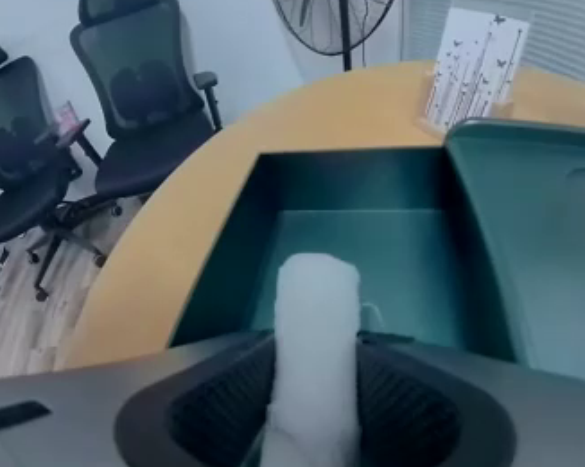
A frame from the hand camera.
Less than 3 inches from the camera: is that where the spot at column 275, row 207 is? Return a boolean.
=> false
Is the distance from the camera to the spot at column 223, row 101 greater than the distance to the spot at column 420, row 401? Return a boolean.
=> true
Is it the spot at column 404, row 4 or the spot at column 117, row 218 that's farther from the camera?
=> the spot at column 117, row 218
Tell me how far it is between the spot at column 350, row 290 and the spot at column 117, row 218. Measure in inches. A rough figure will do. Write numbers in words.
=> seventy inches
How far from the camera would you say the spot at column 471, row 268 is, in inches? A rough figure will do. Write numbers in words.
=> five inches
